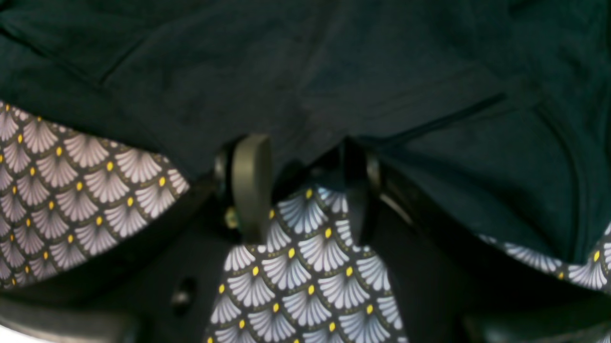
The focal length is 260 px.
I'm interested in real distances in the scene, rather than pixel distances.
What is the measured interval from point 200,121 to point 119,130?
6.5cm

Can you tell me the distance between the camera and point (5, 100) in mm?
182

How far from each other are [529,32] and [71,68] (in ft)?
0.907

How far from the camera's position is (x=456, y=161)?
0.131m

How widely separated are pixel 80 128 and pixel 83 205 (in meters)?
0.054

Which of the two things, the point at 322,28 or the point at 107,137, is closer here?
the point at 322,28

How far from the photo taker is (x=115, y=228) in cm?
18.2

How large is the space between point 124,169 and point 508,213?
0.770ft

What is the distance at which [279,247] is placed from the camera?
6.67 inches

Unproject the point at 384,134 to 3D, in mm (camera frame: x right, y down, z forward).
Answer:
(40, -19, 134)

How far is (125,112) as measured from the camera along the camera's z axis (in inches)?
6.55

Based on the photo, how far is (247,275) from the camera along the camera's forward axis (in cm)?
17.5

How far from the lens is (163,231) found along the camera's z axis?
6.2 cm

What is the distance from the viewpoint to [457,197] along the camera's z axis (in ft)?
0.454

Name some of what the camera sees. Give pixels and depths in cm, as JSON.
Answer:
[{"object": "T-shirt", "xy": [306, 86], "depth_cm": 14.2}]

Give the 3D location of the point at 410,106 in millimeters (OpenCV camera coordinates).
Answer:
(53, -33, 134)

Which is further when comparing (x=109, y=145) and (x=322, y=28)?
(x=109, y=145)

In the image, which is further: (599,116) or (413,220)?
(599,116)
